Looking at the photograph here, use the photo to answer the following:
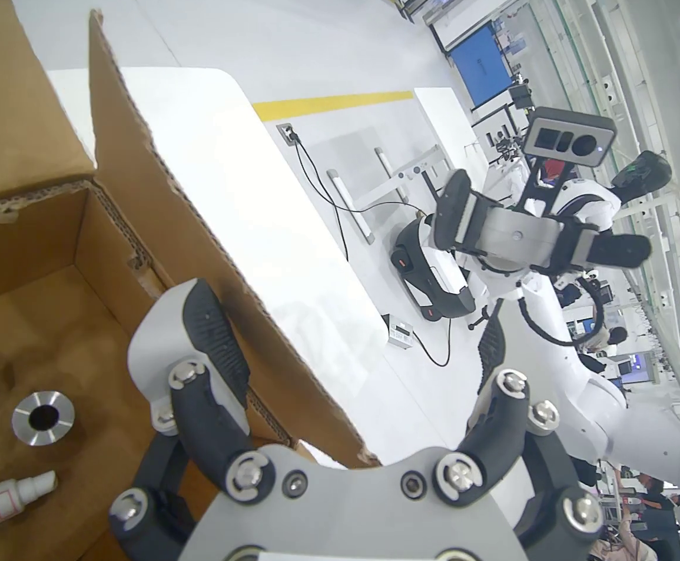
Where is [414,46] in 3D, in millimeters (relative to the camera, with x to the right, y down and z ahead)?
(1018, -3260, 3787)

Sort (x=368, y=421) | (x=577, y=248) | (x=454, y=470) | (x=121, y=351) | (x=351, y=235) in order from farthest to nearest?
(x=351, y=235)
(x=368, y=421)
(x=121, y=351)
(x=577, y=248)
(x=454, y=470)

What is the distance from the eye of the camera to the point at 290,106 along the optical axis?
164.4cm

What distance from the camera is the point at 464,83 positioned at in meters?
5.051

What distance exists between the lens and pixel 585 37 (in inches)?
167.89

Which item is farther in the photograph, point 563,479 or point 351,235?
point 351,235

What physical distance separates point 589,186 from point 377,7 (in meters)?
3.467

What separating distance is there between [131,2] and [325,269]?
1.484 metres

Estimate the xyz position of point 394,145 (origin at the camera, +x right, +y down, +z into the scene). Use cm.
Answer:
(48.2, -119.6, 246.4)

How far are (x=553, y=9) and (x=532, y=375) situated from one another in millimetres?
7323

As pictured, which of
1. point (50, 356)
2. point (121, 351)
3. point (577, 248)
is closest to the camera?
point (577, 248)

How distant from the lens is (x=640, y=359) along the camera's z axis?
12.509ft

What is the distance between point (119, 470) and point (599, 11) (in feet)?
23.921

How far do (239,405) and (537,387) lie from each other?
9.2 centimetres

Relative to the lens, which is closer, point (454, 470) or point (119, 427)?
point (454, 470)

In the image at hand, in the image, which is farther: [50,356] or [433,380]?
[433,380]

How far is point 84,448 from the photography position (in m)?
0.235

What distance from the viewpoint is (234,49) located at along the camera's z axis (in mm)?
1442

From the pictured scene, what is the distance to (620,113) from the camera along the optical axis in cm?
447.3

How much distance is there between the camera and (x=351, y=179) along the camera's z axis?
1863 mm

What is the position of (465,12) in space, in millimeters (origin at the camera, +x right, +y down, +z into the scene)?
(2009, -4352, 4235)

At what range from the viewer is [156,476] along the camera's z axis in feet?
0.229

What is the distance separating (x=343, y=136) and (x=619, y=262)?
203.6 cm
